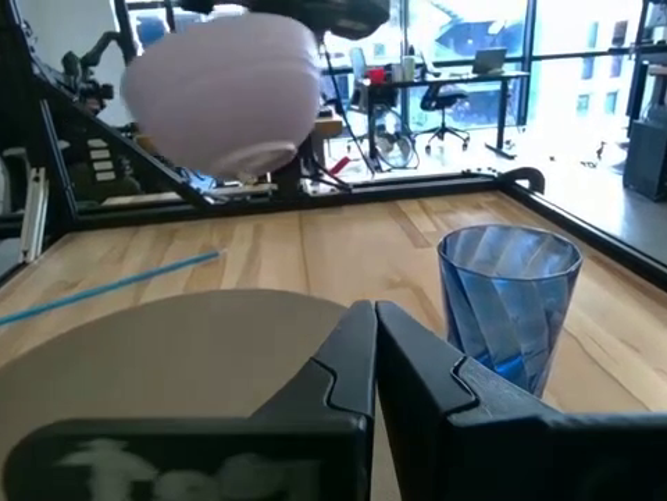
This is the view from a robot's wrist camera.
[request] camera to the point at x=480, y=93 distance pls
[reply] Approximately 4.15 metres
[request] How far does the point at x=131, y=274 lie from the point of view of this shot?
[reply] Approximately 0.57 metres
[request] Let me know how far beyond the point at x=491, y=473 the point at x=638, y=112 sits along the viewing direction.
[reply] Approximately 3.59 metres
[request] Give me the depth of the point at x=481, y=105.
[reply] Approximately 4.19 metres
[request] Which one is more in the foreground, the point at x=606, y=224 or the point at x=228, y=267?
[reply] The point at x=228, y=267
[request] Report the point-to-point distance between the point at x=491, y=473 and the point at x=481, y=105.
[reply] Approximately 4.57 metres
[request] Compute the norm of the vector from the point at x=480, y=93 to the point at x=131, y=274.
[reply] Approximately 4.19 metres
